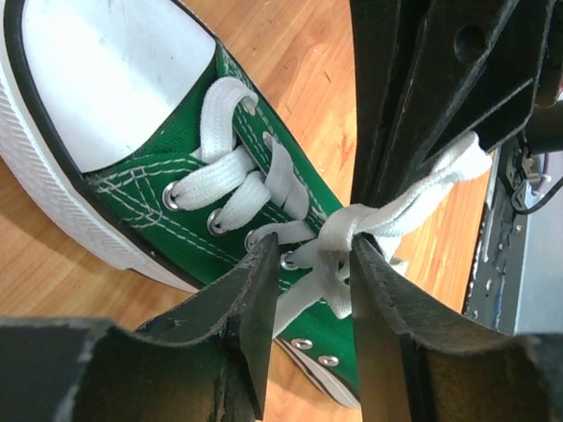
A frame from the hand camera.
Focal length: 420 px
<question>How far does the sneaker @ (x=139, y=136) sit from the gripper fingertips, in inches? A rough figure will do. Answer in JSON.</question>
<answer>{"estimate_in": 3}</answer>
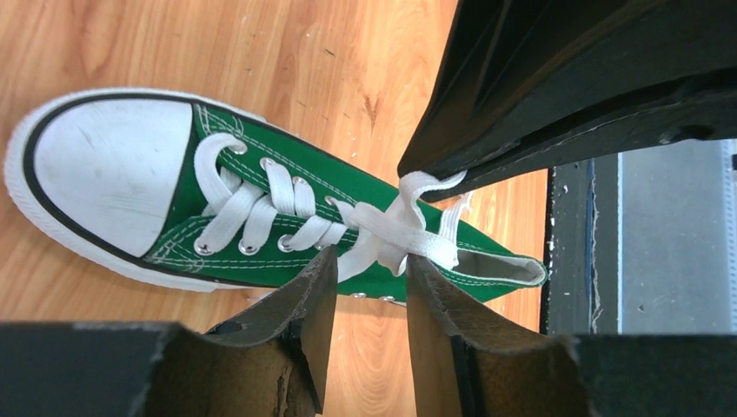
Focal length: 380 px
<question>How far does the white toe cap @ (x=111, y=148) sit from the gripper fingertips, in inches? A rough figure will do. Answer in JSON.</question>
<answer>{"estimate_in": 4}</answer>
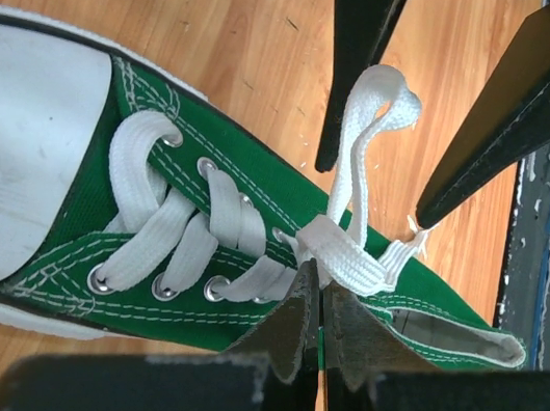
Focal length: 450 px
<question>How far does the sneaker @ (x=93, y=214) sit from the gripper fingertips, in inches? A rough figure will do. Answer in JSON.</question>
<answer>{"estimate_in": 3}</answer>
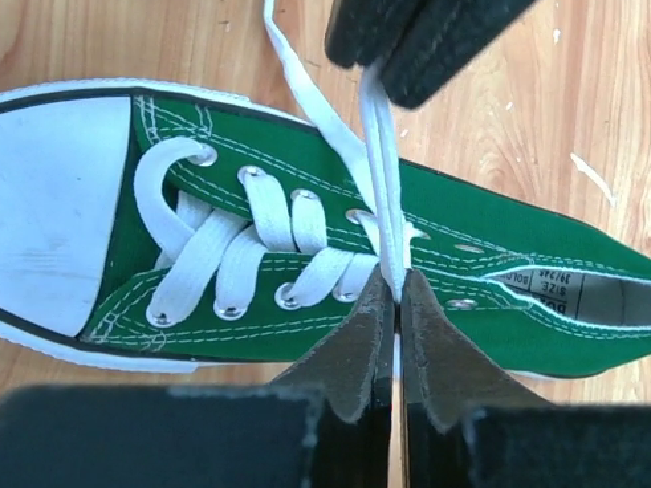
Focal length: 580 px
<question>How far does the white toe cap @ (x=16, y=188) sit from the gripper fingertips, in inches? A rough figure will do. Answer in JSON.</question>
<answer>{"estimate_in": 4}</answer>
